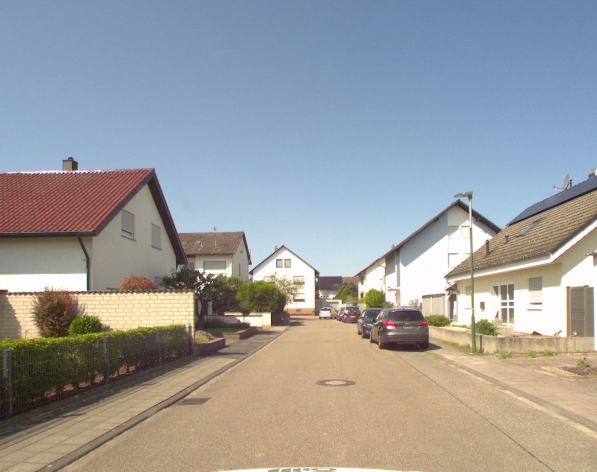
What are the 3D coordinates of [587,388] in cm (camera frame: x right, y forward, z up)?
(523, 745, -270)

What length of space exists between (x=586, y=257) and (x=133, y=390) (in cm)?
1551

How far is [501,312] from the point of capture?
2054cm

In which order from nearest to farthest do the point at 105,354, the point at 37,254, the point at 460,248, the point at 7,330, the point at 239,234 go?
the point at 105,354 < the point at 7,330 < the point at 37,254 < the point at 460,248 < the point at 239,234

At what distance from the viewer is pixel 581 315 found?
14.4 m

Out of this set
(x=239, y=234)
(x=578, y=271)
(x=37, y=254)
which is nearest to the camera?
(x=578, y=271)

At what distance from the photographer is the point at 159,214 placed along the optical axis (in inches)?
956

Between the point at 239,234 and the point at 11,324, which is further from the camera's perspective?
the point at 239,234

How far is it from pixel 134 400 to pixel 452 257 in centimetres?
3970

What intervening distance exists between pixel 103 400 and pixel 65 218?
1226cm

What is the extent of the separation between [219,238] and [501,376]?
144ft

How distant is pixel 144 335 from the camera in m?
10.2

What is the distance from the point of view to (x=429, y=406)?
6.19m

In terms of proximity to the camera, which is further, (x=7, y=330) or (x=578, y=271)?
(x=578, y=271)

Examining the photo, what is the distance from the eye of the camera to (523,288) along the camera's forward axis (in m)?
18.3

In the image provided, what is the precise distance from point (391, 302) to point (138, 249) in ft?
101

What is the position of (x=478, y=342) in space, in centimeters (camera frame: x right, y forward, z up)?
(577, 1348, -338)

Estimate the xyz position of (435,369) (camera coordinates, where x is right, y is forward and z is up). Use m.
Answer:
(3.35, 10.13, -3.23)

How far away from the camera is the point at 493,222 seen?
4161cm

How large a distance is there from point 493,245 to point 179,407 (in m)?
22.3

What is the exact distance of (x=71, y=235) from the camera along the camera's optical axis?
16193 mm

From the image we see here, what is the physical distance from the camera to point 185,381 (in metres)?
8.66

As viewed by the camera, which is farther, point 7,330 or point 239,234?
point 239,234
